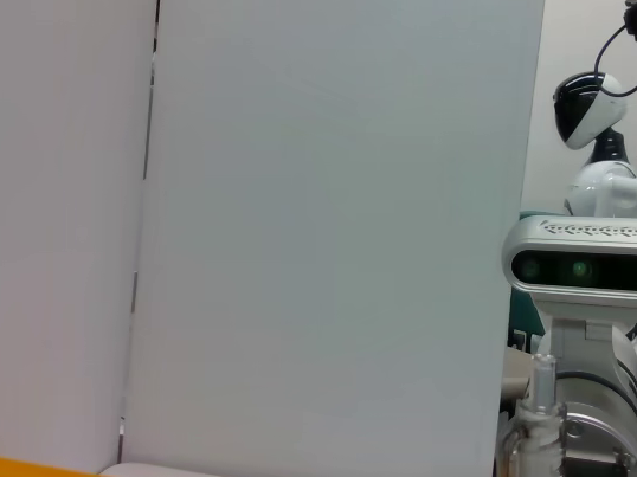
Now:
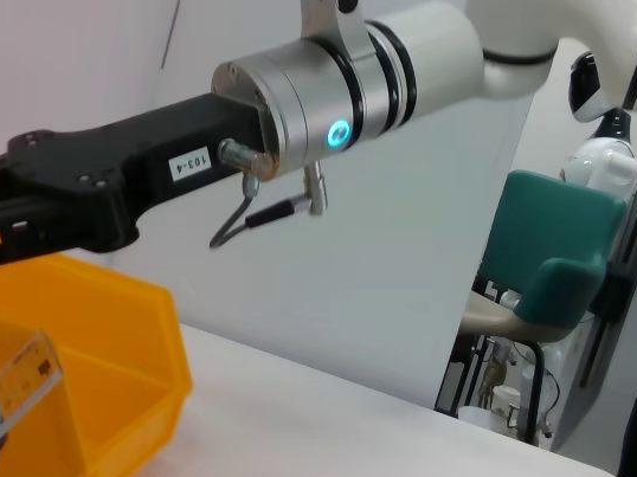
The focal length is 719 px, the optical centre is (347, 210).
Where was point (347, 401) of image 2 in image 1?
out of view
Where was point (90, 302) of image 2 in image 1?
out of view
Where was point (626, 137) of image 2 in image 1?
[624, 158]
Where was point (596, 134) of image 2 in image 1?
[592, 158]
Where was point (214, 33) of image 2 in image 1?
[189, 170]
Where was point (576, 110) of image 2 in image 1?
[566, 139]
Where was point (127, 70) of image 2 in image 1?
[106, 229]
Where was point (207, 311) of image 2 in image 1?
[232, 456]
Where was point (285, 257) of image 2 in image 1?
[303, 384]
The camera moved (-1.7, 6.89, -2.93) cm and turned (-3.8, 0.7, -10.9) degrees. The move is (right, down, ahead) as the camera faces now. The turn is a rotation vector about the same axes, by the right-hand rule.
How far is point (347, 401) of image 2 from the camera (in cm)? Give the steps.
Match in image 1: out of view, so can't triangulate
Depth ≈ 72.1 cm
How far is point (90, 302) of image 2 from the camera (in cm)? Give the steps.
Match in image 1: out of view, so can't triangulate
Depth ≈ 49.8 cm
